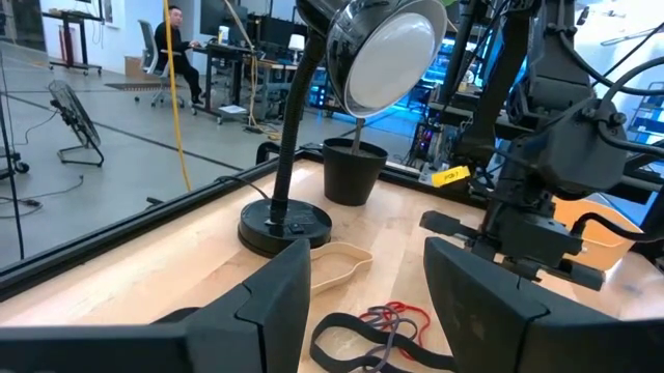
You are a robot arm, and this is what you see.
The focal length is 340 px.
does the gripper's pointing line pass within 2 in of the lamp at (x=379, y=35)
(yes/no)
no
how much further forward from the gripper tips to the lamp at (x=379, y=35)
The approach depth from the fingertips to the lamp at (x=379, y=35) is about 8.4 in.
